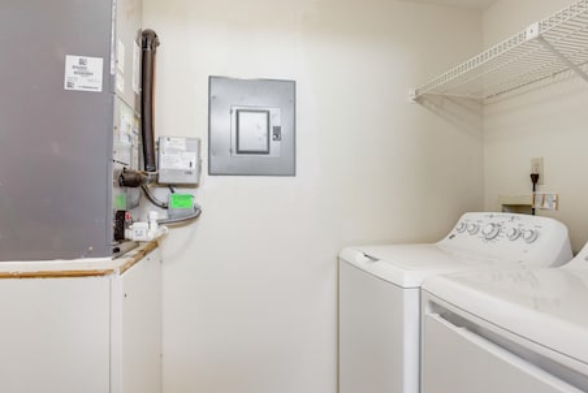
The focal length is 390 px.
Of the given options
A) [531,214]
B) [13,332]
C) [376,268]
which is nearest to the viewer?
[13,332]

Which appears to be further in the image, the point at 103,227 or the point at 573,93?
the point at 573,93

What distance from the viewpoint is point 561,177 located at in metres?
1.53

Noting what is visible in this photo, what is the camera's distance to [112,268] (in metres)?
1.09

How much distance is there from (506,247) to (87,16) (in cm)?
162

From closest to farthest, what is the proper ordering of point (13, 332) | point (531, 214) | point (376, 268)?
point (13, 332)
point (376, 268)
point (531, 214)

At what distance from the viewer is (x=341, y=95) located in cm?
190

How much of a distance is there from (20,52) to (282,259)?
1.23 metres

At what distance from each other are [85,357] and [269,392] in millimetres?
1008

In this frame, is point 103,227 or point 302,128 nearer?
point 103,227

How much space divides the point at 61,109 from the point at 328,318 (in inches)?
54.5

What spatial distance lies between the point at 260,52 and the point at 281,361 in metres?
1.46

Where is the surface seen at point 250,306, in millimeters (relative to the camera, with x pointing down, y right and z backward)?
(507, -192, -1846)

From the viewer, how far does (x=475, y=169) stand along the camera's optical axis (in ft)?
6.66

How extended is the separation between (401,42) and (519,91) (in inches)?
25.0

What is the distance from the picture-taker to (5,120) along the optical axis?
3.84 ft

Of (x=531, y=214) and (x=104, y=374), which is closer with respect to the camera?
(x=104, y=374)

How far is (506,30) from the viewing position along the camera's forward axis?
1.84m

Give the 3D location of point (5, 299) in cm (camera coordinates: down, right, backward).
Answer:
(26, -73, -109)

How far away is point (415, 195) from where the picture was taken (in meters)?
1.96

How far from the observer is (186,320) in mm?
1803

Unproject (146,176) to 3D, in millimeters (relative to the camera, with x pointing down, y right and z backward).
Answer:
(-77, -538, -1501)

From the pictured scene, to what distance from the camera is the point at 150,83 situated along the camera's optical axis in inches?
64.4
